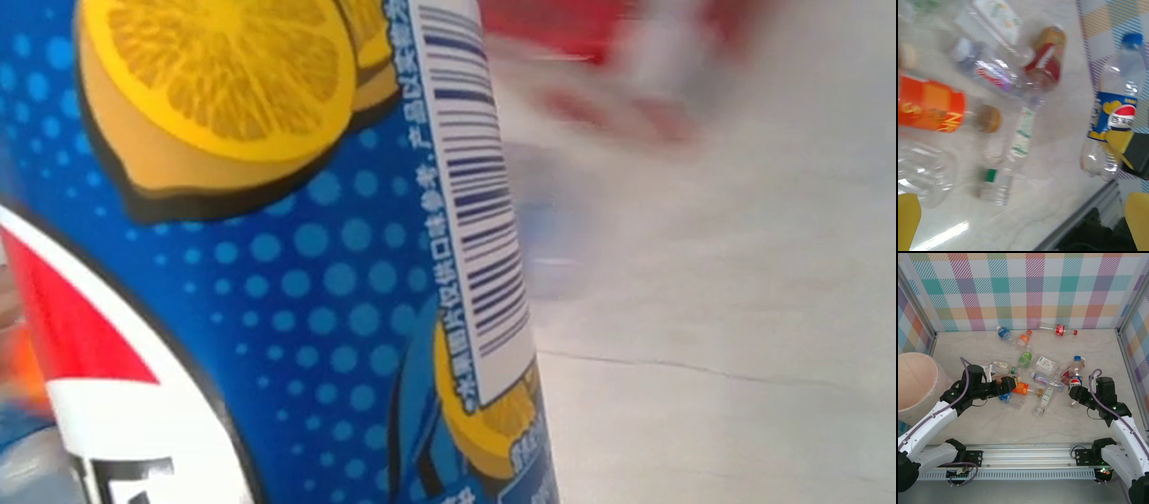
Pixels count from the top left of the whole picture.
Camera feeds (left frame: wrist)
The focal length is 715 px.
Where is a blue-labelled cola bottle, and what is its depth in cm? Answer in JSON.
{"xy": [262, 312], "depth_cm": 5.2}
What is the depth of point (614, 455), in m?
0.213
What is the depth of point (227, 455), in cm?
5.2
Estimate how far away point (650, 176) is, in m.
0.218
